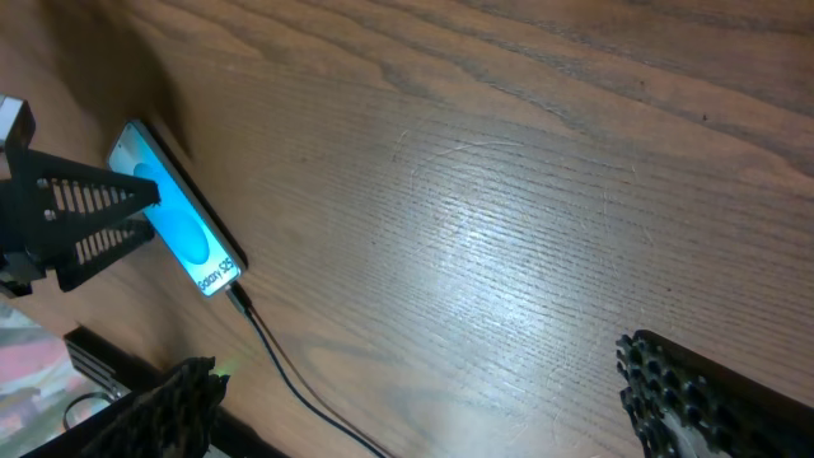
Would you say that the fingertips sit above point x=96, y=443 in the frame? Yes.
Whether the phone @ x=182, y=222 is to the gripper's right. no
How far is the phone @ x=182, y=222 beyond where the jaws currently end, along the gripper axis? Approx. 0.227 m.
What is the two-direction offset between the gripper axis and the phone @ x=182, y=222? Left 0.178 m; down 0.061 m.
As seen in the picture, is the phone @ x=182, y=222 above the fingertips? Yes.
